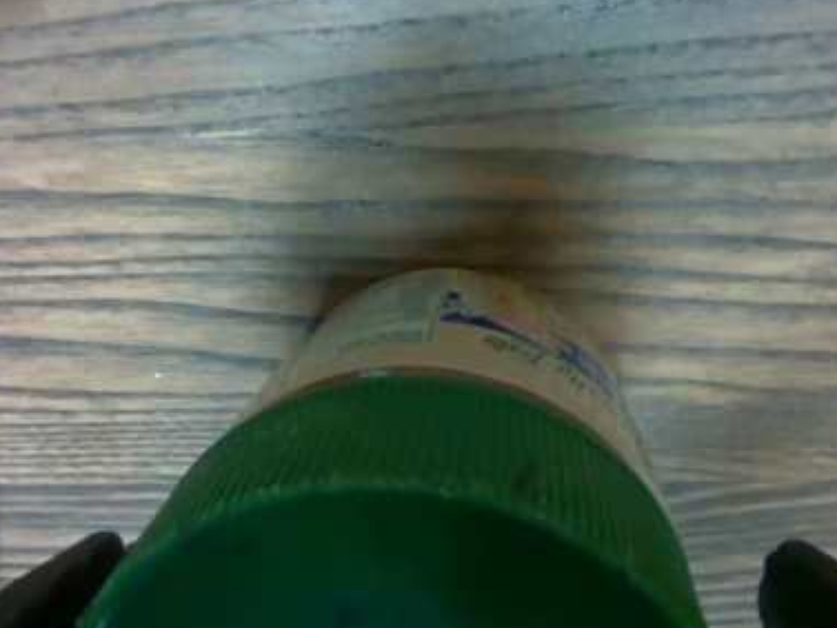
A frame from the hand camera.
Reaching the tan printed label at pixel (458, 322) means the fingers travel 0.1 in to the left, 1.0 in up and 0.9 in forward.
Straight-line range from the fingertips to the green-lidded jar at pixel (409, 558): 1.4 in.
